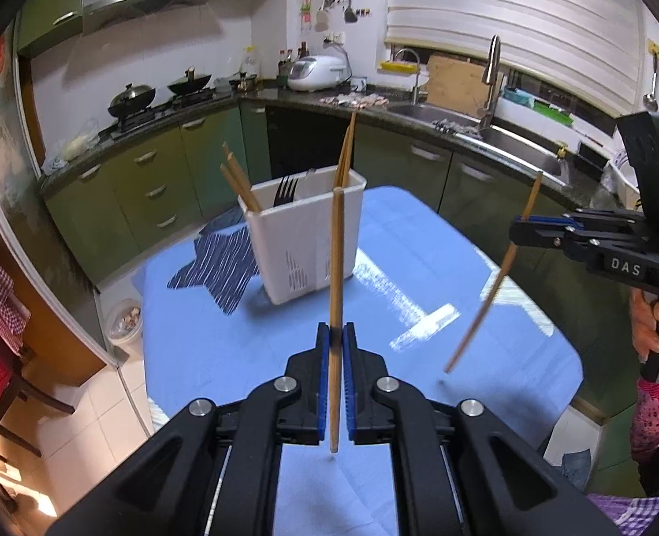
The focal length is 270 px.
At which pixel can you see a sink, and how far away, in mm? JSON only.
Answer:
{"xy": [505, 138], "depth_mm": 840}

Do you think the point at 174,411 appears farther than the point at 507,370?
No

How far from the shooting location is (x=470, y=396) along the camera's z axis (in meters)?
0.275

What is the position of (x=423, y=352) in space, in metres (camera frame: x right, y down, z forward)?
(0.122, 0.109, 0.325)

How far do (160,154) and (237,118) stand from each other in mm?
523

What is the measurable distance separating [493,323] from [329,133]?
39.04 inches

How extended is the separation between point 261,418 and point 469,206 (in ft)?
2.996

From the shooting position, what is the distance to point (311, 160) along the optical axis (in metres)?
1.231

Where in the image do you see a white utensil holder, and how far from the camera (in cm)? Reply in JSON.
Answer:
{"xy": [307, 235], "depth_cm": 31.5}

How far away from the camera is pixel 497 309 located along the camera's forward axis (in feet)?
1.202

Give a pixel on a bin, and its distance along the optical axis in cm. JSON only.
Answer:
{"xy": [124, 324], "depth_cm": 97.7}

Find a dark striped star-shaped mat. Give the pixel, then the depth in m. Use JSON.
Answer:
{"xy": [218, 266], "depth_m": 0.436}

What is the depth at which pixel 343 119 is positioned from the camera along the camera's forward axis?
96.0 centimetres

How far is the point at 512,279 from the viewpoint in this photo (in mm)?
802

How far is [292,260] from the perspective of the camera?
0.333m

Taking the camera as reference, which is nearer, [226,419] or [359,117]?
[226,419]

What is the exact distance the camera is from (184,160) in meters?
1.319

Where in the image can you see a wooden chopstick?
(336, 261)

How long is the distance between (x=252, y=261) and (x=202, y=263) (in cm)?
9.4

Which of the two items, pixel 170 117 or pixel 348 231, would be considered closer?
pixel 348 231

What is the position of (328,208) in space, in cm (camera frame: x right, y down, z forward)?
(-0.1, -6.7, 30.1)

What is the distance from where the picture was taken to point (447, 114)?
3.285ft

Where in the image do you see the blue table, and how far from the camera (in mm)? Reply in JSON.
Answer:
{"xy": [492, 350], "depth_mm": 318}
